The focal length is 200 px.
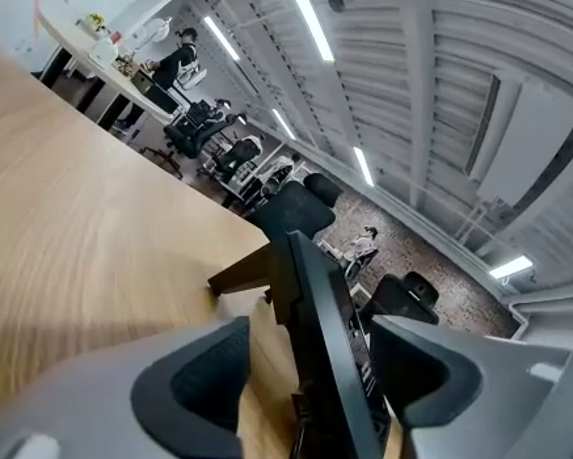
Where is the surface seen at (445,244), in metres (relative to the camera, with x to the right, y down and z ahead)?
(3.151, 0.324, 3.218)

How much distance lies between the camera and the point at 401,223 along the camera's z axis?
3767 mm

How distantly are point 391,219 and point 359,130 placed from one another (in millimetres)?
2004

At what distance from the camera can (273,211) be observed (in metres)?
1.335

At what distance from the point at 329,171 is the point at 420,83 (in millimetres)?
3316

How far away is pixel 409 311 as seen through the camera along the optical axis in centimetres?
122.0

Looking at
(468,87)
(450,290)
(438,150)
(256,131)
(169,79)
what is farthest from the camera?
(256,131)

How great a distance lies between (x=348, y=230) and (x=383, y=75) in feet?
9.777

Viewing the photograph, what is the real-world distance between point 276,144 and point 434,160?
3765 millimetres

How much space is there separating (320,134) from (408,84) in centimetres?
318.7

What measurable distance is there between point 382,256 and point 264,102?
16.096 feet

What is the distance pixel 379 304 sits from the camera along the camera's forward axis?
134.5cm

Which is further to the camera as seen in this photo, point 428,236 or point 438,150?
point 428,236

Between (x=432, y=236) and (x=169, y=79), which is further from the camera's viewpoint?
(x=432, y=236)

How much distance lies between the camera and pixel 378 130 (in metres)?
3.086

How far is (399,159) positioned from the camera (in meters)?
3.250

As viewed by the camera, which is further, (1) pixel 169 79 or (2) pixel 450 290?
(2) pixel 450 290

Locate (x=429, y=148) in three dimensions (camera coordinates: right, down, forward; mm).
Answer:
(2080, -1199, 2336)

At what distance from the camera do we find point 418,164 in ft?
8.188

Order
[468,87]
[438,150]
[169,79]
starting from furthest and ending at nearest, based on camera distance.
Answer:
[438,150]
[169,79]
[468,87]

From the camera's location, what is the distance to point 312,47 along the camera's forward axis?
2.303 metres

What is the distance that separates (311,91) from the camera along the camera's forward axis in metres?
3.674

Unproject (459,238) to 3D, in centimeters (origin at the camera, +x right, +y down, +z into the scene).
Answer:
(320.5, 18.1, 288.0)
